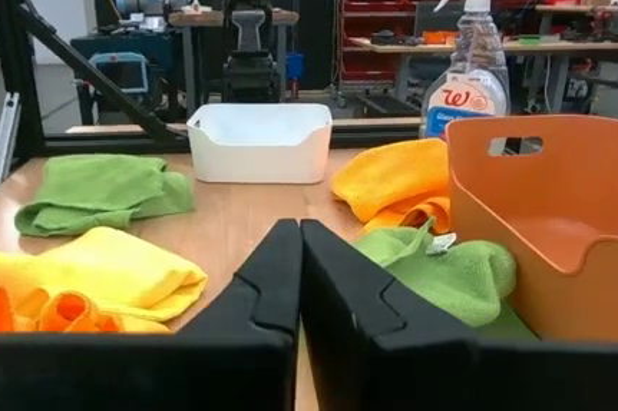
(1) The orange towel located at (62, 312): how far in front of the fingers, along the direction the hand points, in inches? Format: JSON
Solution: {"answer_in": 4.2}
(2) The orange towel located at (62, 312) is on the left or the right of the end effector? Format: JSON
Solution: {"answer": "left"}
